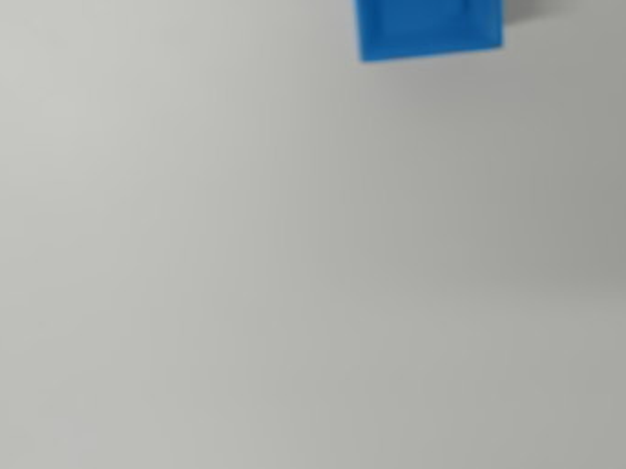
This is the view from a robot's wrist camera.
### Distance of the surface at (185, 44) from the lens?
40.1 centimeters

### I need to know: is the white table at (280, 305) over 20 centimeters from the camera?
yes

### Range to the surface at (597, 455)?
45.2 centimeters

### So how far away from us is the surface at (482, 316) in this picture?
43.3 centimeters

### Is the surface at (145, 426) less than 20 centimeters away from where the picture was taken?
no

